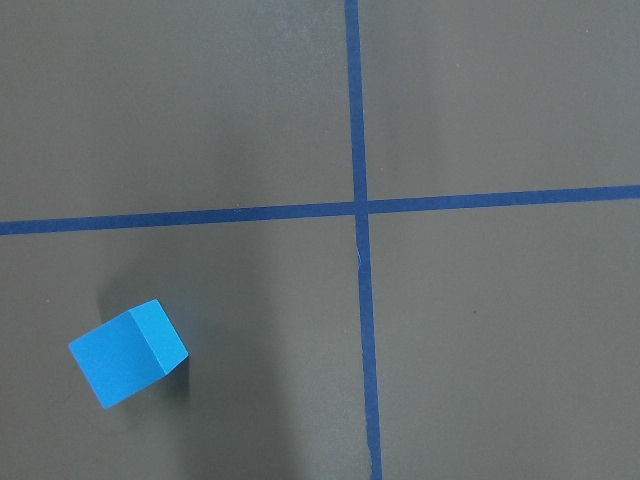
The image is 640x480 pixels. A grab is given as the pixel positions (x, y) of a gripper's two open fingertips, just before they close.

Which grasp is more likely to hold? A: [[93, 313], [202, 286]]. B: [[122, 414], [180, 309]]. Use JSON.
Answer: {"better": "B", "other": "slips"}

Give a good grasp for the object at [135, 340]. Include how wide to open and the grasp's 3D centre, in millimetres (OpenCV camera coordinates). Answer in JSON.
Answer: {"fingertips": [[112, 308], [159, 388]], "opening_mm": 66, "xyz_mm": [-132, 79, 330]}

